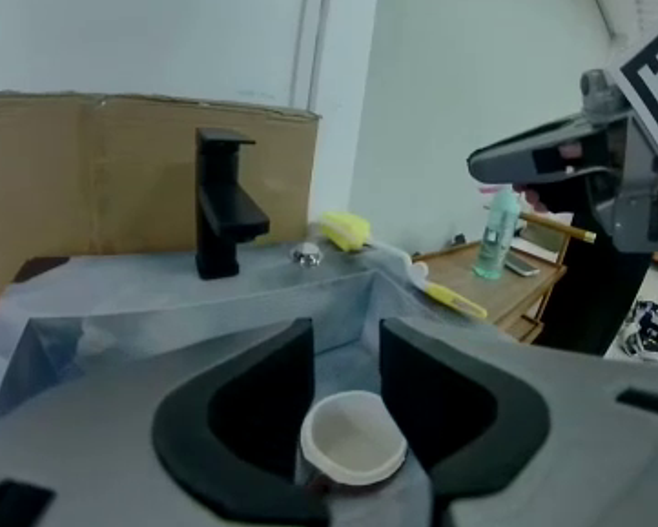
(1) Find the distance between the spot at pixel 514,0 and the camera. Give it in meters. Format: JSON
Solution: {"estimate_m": 0.704}
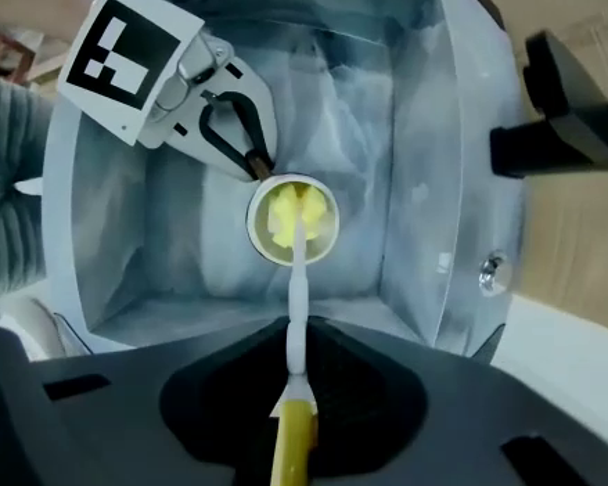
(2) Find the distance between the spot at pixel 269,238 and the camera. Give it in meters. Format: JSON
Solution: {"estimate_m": 0.204}
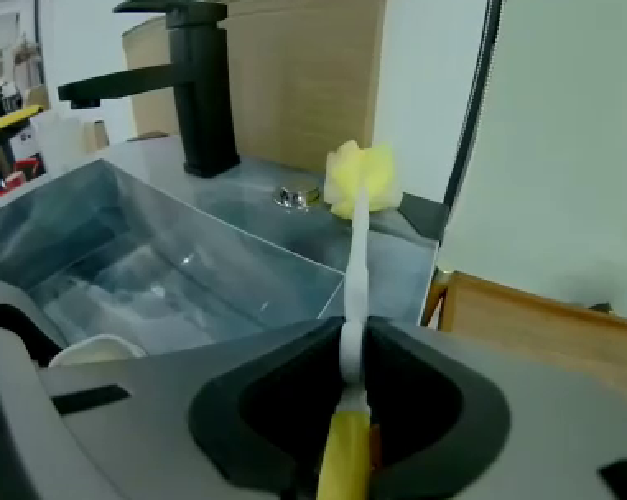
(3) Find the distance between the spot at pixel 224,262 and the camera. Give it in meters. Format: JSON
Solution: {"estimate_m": 0.238}
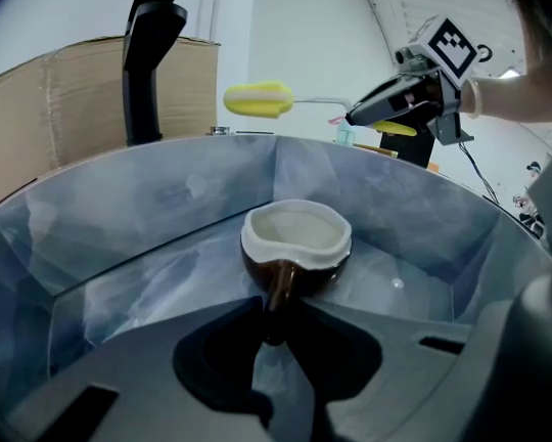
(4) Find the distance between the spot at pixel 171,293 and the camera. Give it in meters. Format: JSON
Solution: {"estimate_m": 0.131}
